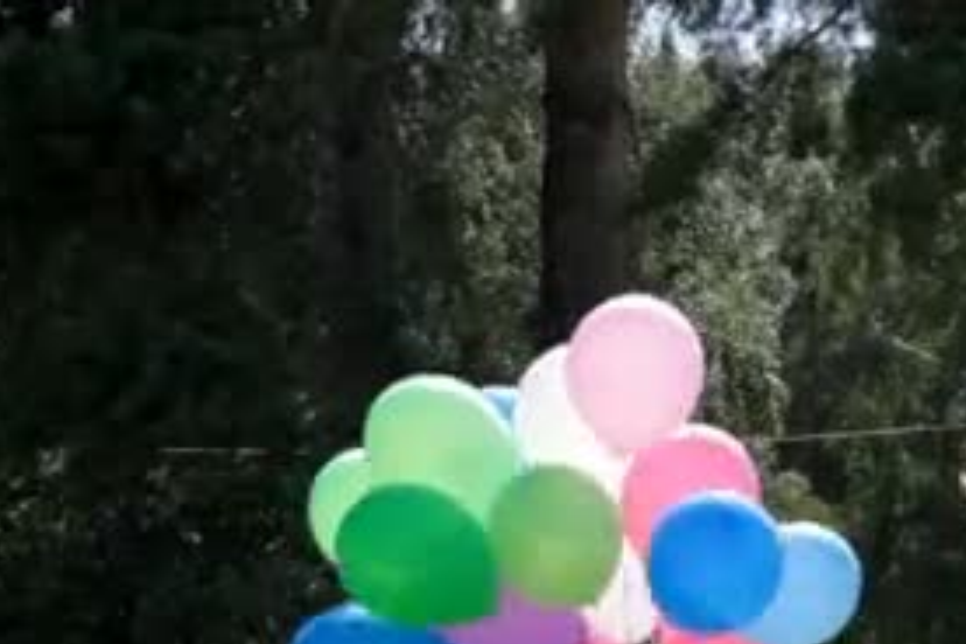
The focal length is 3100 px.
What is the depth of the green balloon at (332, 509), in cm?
996.9
